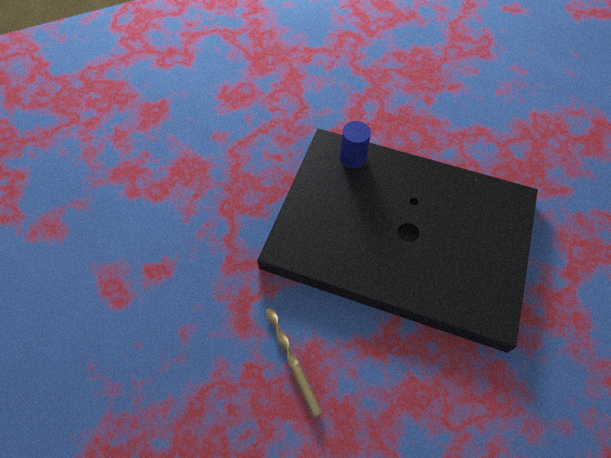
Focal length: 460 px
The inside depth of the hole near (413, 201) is 0.7 centimeters.
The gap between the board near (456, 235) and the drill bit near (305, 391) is 2.0 centimeters.
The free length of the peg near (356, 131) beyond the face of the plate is 2.5 centimeters.
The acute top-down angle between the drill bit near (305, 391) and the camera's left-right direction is 65°.
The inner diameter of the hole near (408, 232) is 1.3 centimeters.
